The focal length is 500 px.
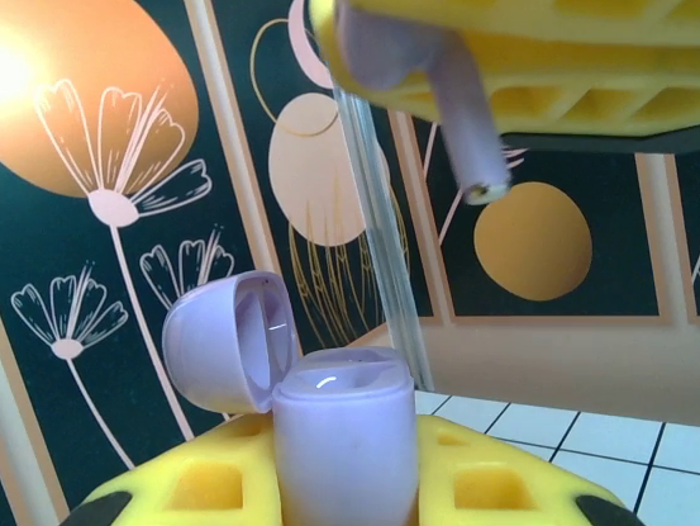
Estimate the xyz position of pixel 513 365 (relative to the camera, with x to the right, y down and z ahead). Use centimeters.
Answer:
(26.6, 16.7, 81.7)

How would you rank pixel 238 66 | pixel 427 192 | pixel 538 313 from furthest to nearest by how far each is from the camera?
pixel 427 192, pixel 538 313, pixel 238 66

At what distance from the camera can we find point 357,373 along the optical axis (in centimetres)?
7.2

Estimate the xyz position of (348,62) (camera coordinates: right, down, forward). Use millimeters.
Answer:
(0, -25, 61)

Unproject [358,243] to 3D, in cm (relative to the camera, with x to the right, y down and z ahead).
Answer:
(1.5, -3.3, 87.7)

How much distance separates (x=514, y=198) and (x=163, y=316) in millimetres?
515

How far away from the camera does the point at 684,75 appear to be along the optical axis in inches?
2.58

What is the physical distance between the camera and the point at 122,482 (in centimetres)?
6.5

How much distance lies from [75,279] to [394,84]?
0.56 m

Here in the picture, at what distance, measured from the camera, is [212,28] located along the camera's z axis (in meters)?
0.68

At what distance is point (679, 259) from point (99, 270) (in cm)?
69.6

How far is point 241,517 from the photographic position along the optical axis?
58 mm

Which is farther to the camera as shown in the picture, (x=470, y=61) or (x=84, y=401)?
(x=84, y=401)

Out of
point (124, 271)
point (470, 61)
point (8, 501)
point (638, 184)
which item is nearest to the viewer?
point (470, 61)

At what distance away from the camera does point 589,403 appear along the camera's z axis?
2.453 ft

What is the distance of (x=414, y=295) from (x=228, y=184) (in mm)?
400

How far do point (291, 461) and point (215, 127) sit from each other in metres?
0.67

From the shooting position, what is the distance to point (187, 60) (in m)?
0.65

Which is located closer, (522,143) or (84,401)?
(522,143)

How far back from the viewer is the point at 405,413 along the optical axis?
6.6cm

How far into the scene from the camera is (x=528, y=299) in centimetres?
77.3

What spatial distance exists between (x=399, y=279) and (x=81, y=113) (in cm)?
55.8

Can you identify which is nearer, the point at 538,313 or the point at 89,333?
the point at 89,333
